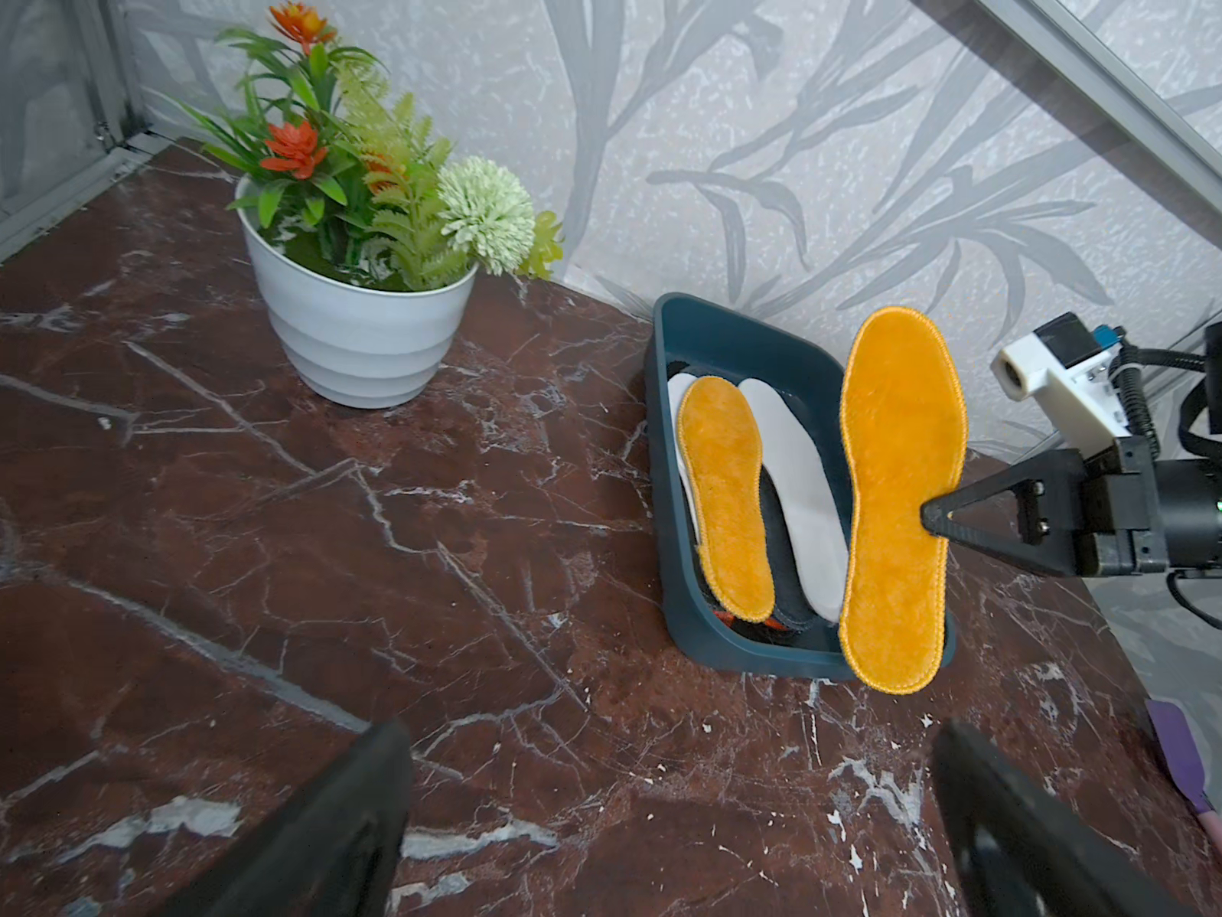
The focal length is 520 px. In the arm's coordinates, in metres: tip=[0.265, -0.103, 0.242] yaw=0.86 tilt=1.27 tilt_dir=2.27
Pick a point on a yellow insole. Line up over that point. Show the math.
Yellow insole: pixel (901, 380)
Spot straight below the gripper: (458, 889)
Error right in the picture ≈ 0.189 m
Error up in the picture ≈ 0.245 m
Picture right, in the arm's axes = (cos(yaw), sin(yaw)) = (cos(0.86), sin(0.86)) = (0.652, 0.758)
Picture up, in the arm's axes = (-sin(yaw), cos(yaw)) = (-0.758, 0.652)
Move = error right * picture right + error up * picture up = 0.189 * (0.652, 0.758) + 0.245 * (-0.758, 0.652) = (-0.062, 0.303) m
Goal = tip + move = (0.265, -0.103) + (-0.062, 0.303) = (0.203, 0.200) m
Length of the move = sqrt((-0.062)^2 + 0.303^2) = 0.309 m
Lined up to begin with (within 0.02 m)? 0.309 >= 0.02, so no
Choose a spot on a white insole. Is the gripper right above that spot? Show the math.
White insole: pixel (789, 451)
Spot straight below the gripper: (458, 889)
Error right in the picture ≈ 0.207 m
Error up in the picture ≈ 0.309 m
Picture right, in the arm's axes = (cos(yaw), sin(yaw)) = (cos(0.86), sin(0.86)) = (0.652, 0.758)
Picture up, in the arm's axes = (-sin(yaw), cos(yaw)) = (-0.758, 0.652)
Move = error right * picture right + error up * picture up = 0.207 * (0.652, 0.758) + 0.309 * (-0.758, 0.652) = (-0.099, 0.358) m
Goal = tip + move = (0.265, -0.103) + (-0.099, 0.358) = (0.166, 0.255) m
Length of the move = sqrt((-0.099)^2 + 0.358^2) = 0.371 m
Lined up (within 0.02 m)? 0.371 >= 0.02, so no
